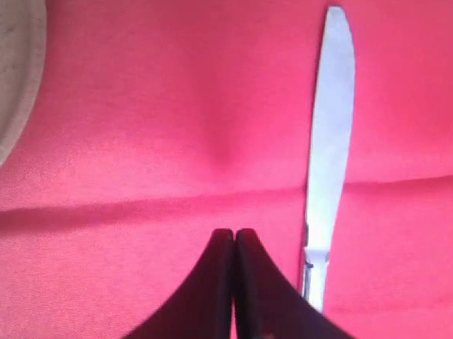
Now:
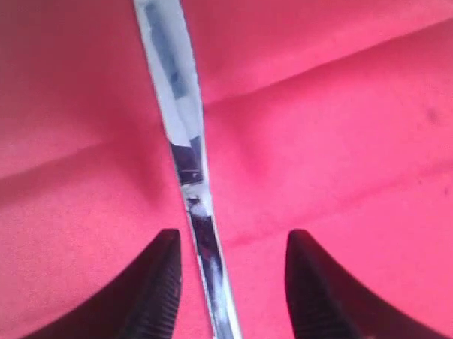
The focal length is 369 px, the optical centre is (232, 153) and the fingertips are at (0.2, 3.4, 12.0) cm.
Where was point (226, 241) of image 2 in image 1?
[327, 306]
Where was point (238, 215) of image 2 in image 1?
[344, 288]
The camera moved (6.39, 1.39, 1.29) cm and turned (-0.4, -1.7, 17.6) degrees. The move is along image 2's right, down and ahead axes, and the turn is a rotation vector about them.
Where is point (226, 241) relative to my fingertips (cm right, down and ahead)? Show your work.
In image 1: (327, 306)
Lens distortion: small
With the camera's turn undone = (327, 306) rotated by (0.4, 1.7, -17.6) degrees = (380, 267)
Shift in x = 380 - 226 = 154 px
Pixels from centre = 380 - 232 = 148 px
Depth = (focal length * move right - pixels from centre * move ahead) / shift = (369 * 6.39 - 148 * 1.29) / 154 = (2357.91 - 190.92) / 154 = 2166.99 / 154 = 14.1 cm
Right of the camera = (x - centre x) * depth / focal length = (226 - 232) * 14.1 / 369 = -0.2 cm
Down from the camera = (y - centre y) * depth / focal length = (241 - 153) * 14.1 / 369 = 3.4 cm
From the fingertips = (right, down, depth) - fingertips = (-0.2, 3.4, 14.1) - (0.2, 3.4, 12.0) = (-0.4, 0.0, 2.1) cm
Would the fingertips close on that exact spot? no
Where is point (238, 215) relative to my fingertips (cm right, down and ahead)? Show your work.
In image 1: (344, 288)
Lens distortion: small
With the camera's turn undone = (344, 288) rotated by (0.4, 1.7, -17.6) degrees = (391, 244)
Shift in x = 391 - 238 = 153 px
Pixels from centre = 391 - 232 = 159 px
Depth = (focal length * move right - pixels from centre * move ahead) / shift = (369 * 6.39 - 159 * 1.29) / 153 = (2357.91 - 205.11) / 153 = 2152.8 / 153 = 14.1 cm
Right of the camera = (x - centre x) * depth / focal length = (238 - 232) * 14.1 / 369 = 0.2 cm
Down from the camera = (y - centre y) * depth / focal length = (215 - 153) * 14.1 / 369 = 2.4 cm
From the fingertips = (right, down, depth) - fingertips = (0.2, 2.4, 14.1) - (0.2, 3.4, 12.0) = (0.0, -1.0, 2.1) cm
Would the fingertips close on that exact spot? no
